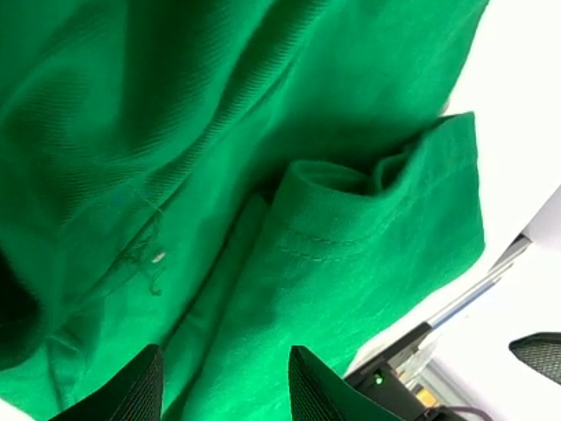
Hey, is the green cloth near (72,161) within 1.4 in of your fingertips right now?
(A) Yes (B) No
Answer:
B
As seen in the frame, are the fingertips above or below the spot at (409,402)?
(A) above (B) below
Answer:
A
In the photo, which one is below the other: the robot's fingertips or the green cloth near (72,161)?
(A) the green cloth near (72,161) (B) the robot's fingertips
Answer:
B
